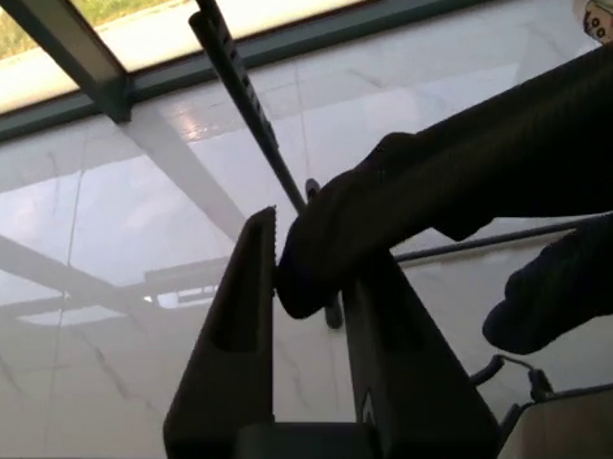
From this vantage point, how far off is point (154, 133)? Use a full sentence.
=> In this image, the depth of point (154, 133) is roughly 105.2 cm.
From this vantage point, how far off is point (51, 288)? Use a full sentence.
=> In this image, the depth of point (51, 288) is roughly 94.0 cm.
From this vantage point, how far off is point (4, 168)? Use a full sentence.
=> In this image, the depth of point (4, 168) is roughly 110.0 cm.
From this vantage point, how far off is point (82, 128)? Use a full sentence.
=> In this image, the depth of point (82, 128) is roughly 109.4 cm.
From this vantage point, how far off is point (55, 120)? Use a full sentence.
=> In this image, the depth of point (55, 120) is roughly 108.8 cm.
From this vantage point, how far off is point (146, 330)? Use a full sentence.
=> In this image, the depth of point (146, 330) is roughly 87.0 cm.
